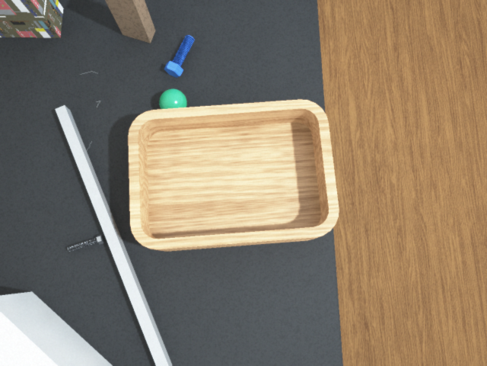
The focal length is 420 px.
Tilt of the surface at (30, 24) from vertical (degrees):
0
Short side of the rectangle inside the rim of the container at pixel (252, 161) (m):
0.104
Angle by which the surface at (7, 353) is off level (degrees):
0
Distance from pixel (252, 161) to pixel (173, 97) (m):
0.094
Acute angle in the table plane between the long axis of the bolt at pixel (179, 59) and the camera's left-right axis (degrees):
66
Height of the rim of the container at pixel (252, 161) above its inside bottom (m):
0.035
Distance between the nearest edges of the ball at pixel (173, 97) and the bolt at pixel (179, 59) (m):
0.018
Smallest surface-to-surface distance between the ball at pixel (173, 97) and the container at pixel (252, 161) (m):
0.005
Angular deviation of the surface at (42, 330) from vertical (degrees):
0
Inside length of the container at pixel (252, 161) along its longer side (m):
0.157
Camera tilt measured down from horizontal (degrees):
79
